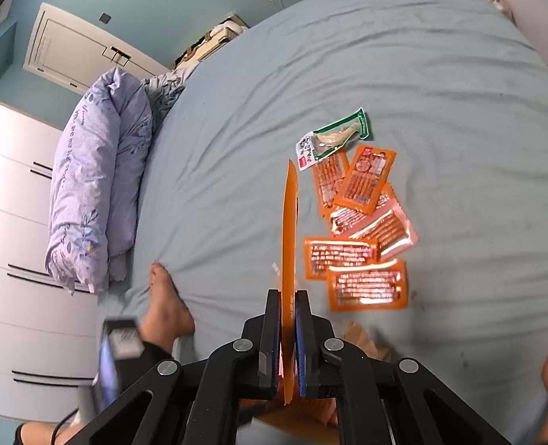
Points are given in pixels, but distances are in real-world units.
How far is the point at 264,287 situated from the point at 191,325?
0.190 metres

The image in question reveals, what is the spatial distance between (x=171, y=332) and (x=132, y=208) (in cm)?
49.2

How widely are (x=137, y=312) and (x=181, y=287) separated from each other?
0.778ft

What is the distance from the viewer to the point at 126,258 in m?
0.711

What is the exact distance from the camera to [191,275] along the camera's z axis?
0.487 m

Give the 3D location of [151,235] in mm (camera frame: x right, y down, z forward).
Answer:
(-343, 34, 635)

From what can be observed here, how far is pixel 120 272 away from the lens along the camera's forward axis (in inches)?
27.04

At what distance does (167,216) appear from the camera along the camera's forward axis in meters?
0.603

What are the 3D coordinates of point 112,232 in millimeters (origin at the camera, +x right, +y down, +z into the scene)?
(-514, 27, 672)

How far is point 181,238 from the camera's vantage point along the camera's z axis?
538mm

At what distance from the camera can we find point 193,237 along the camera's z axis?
513 mm

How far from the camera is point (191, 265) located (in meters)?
0.493

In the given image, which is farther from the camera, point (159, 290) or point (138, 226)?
point (138, 226)

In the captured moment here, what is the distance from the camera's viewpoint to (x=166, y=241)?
1.882 feet

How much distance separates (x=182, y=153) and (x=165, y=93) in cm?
44.2

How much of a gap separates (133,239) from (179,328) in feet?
1.360

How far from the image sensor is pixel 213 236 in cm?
47.6

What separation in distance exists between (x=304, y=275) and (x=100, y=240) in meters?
0.616

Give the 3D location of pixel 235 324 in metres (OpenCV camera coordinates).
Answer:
(-0.066, 0.172, 0.395)

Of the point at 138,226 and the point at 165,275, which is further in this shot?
the point at 138,226
